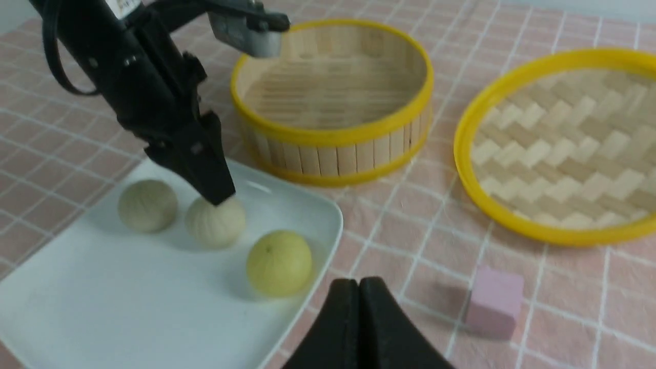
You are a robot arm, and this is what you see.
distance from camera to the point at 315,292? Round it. That's 39 centimeters.
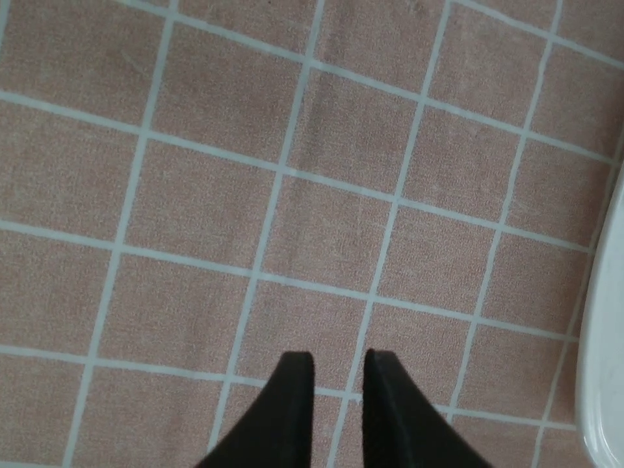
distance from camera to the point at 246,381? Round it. That's 22 centimeters.
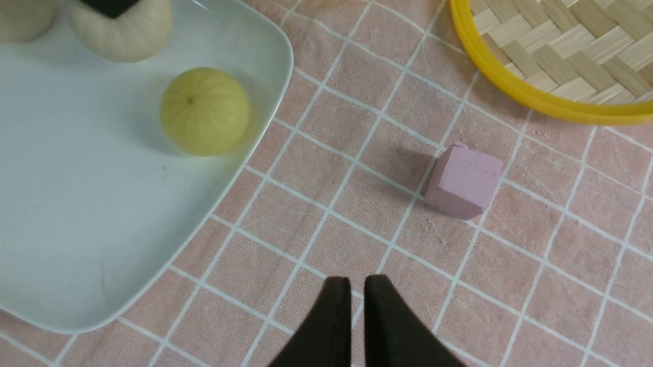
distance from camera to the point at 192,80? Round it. That's 28 centimeters.
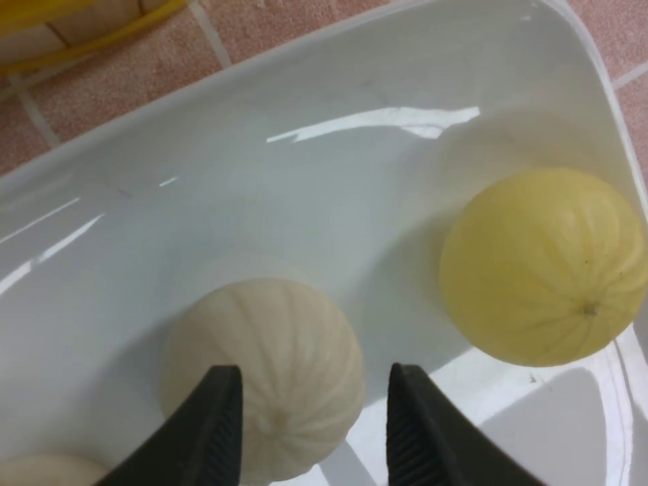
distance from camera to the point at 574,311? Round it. That's 15 centimeters.
